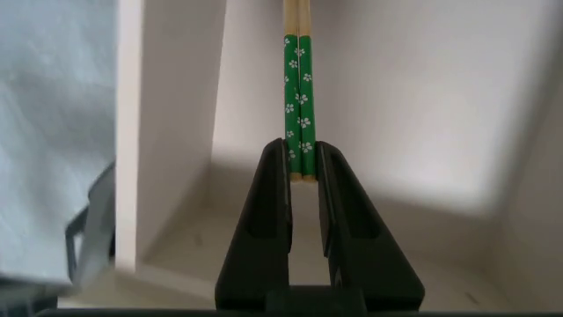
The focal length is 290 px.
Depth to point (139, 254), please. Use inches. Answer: Around 9.7 in
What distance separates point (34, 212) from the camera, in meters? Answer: Around 0.954 m
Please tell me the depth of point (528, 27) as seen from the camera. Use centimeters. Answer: Around 27.5 cm
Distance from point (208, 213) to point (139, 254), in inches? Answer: Around 4.0 in
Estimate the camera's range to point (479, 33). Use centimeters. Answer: Around 27.7 cm
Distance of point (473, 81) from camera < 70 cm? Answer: Yes
